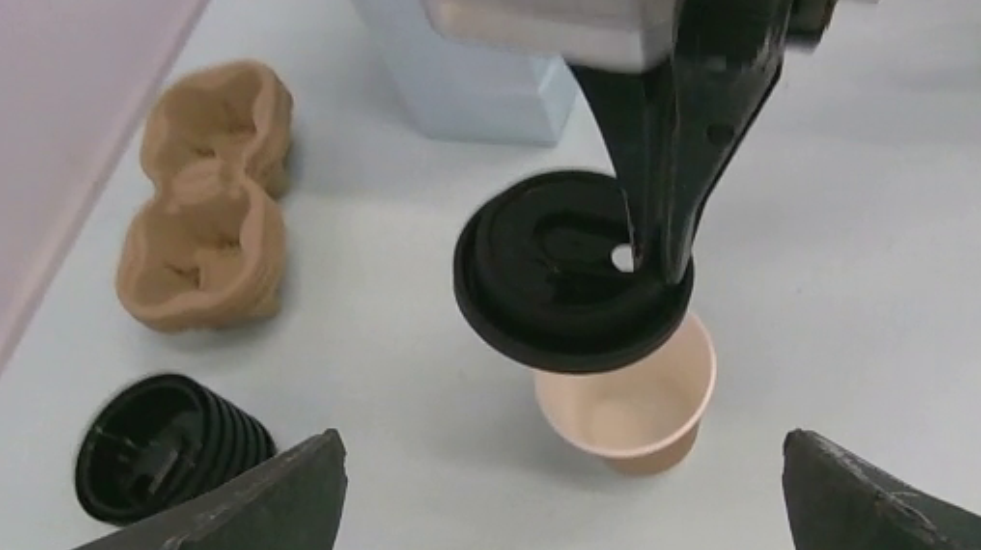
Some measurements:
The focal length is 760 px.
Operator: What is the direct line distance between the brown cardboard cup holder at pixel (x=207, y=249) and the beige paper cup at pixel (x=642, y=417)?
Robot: roughly 335 mm
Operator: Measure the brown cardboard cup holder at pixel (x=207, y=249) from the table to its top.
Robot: roughly 64 mm
